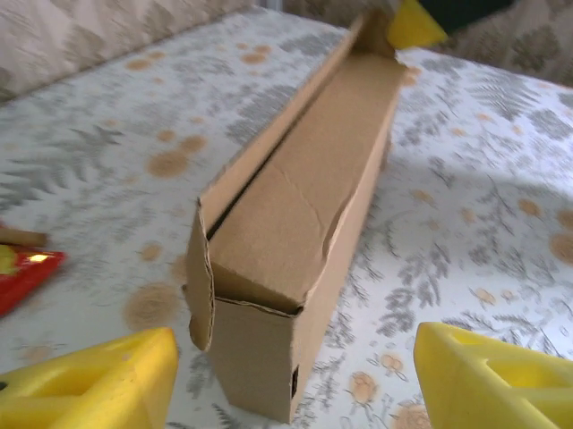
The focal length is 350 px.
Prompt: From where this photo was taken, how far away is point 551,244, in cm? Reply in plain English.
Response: Point 551,244 appears at a camera distance of 31.0 cm.

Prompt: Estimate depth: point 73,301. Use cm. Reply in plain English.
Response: The camera is separated from point 73,301 by 26.5 cm.

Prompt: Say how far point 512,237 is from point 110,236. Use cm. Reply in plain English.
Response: Going straight from point 512,237 to point 110,236 covers 36.3 cm.

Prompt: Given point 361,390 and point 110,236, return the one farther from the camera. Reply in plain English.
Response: Depth comparison of point 361,390 and point 110,236: the farther is point 110,236.

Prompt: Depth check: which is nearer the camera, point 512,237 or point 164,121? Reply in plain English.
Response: Of point 512,237 and point 164,121, the shallower in depth is point 512,237.

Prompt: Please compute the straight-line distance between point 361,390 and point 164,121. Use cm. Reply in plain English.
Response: The real-world distance between point 361,390 and point 164,121 is approximately 37.5 cm.

